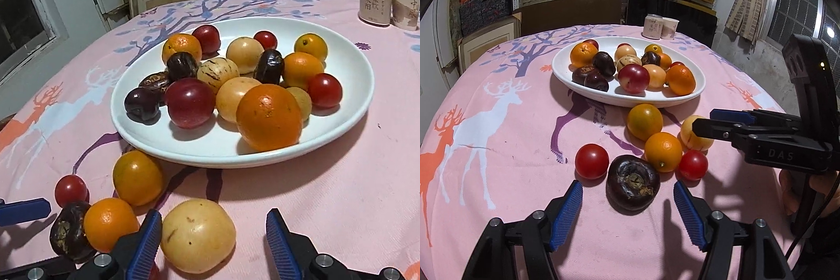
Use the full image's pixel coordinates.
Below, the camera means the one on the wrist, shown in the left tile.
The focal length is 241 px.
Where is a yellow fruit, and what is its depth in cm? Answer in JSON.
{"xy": [198, 235], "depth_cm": 11.5}
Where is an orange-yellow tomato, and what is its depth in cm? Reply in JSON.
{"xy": [137, 178], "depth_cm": 15.1}
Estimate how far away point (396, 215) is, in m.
0.117
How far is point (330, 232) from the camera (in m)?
0.126
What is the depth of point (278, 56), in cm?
19.3
